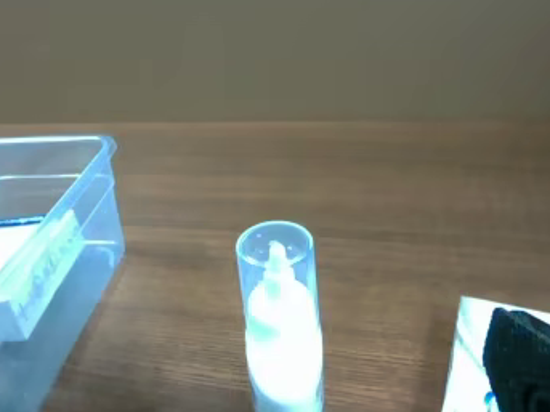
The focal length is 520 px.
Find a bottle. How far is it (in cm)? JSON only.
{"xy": [275, 374], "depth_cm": 19.5}
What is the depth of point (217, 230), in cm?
44.2
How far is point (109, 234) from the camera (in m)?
0.39
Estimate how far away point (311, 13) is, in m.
0.56
